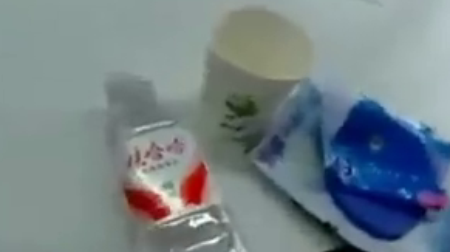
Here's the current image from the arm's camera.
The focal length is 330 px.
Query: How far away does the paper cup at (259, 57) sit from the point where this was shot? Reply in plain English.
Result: The paper cup at (259, 57) sits 20.8 cm from the camera.
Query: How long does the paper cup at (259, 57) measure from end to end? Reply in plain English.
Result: The real-world length of the paper cup at (259, 57) comes to approximately 10.3 cm.
